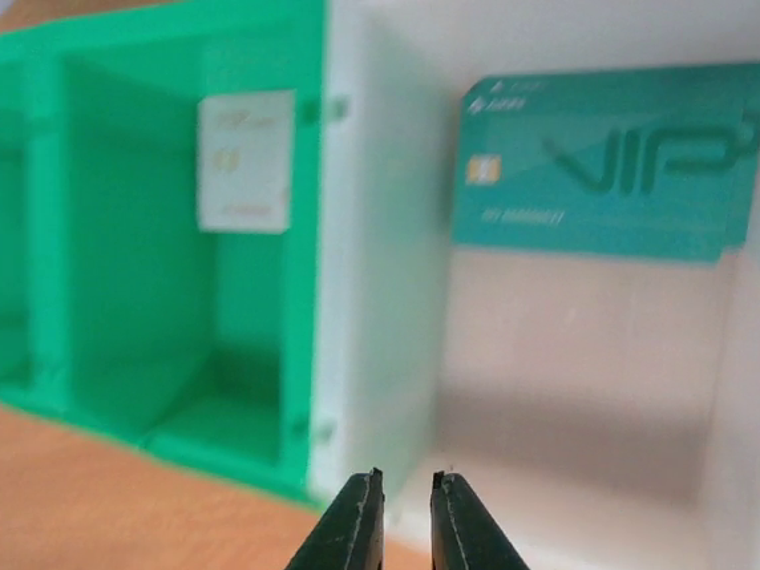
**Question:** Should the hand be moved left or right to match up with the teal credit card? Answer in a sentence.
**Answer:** The side of the gripper that the teal credit card is on is the right.

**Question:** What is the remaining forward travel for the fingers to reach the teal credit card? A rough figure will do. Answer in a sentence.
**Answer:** Counting only the direction the gripper points, the teal credit card is ahead of the jaw tips by 10 centimeters.

